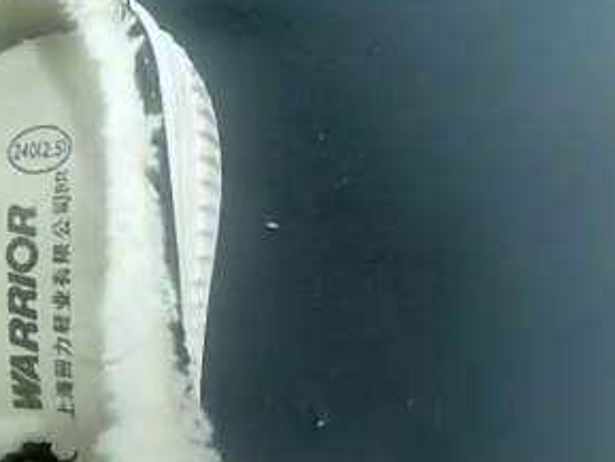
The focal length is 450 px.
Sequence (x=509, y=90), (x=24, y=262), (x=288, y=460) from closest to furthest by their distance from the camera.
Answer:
(x=24, y=262) < (x=288, y=460) < (x=509, y=90)

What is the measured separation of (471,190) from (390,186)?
0.028 meters

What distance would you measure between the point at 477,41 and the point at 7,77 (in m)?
0.142

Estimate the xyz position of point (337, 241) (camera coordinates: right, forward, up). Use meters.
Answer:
(0.008, 0.125, -0.003)

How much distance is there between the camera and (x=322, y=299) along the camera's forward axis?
4.85 inches

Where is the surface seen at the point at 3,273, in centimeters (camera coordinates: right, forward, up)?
(-6.5, 8.0, -0.8)

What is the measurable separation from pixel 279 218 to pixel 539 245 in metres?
0.088

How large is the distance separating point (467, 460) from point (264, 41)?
0.144 metres

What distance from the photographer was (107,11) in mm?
79

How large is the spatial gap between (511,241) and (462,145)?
3.3 cm

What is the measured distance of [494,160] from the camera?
0.445 feet

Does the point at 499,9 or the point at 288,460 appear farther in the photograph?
the point at 499,9

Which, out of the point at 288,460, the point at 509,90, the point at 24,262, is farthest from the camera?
the point at 509,90

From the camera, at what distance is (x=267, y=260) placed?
12.1cm

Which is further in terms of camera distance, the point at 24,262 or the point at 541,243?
the point at 541,243

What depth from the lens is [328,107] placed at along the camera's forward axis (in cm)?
12.7

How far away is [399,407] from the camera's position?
0.126 meters

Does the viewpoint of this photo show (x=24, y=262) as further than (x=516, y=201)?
No

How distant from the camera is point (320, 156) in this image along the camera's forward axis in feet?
0.412

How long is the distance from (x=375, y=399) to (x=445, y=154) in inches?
2.94

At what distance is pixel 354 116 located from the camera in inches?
5.05

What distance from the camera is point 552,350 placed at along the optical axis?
0.136 meters

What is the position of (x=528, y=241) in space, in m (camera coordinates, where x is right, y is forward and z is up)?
(0.074, 0.136, -0.001)
